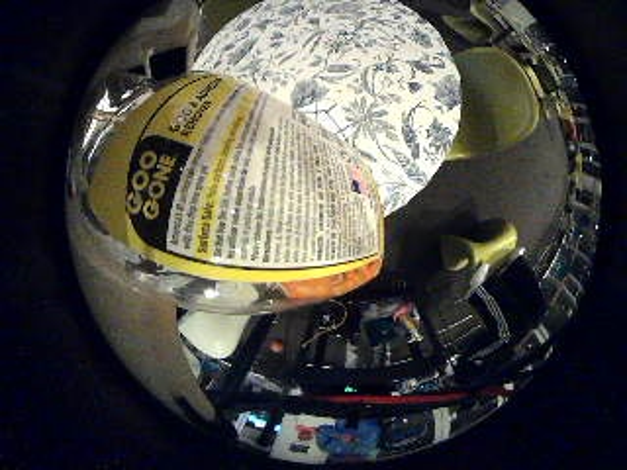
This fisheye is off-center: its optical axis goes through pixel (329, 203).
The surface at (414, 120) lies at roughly 27.8 cm from the camera.
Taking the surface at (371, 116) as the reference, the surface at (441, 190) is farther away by 77.9 cm.
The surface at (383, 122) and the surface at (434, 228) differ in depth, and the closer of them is the surface at (383, 122).
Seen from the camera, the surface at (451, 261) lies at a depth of 110.0 cm.
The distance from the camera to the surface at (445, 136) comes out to 27.4 cm.
